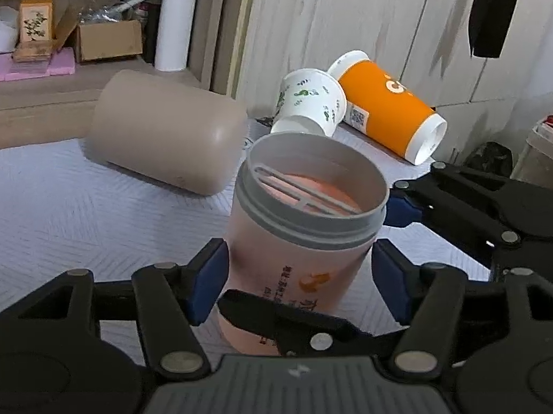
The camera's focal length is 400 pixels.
Horizontally in the image, is the orange cup located at (384, 109) on the left or the right of the pink cup located at (289, 263)?
[1] left
[2] right

2

To bring the pink cup located at (289, 263) over to the orange cup located at (384, 109), does the robot need to move it down or up in the image?
[1] down
[2] up

2

From this view, does the orange cup located at (384, 109) appear narrower than 9 cm?
[1] No
[2] Yes

2

If the robot picked up the orange cup located at (384, 109) and carried it to the pink cup located at (289, 263), would that object end up farther from the camera or closer to it than where it started?
[1] farther
[2] closer

2

